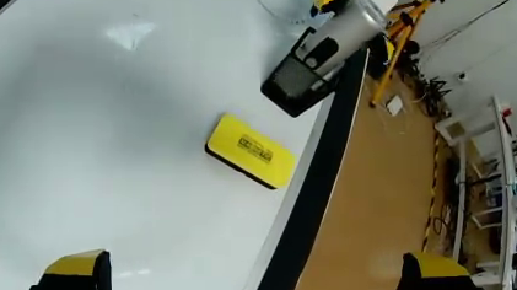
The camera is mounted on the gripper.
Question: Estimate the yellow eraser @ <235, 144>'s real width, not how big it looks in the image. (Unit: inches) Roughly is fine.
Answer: Approximately 2 in.

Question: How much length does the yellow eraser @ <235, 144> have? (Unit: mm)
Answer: 111 mm, roughly.

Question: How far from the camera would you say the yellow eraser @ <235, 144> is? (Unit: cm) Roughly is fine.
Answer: Approximately 31 cm.

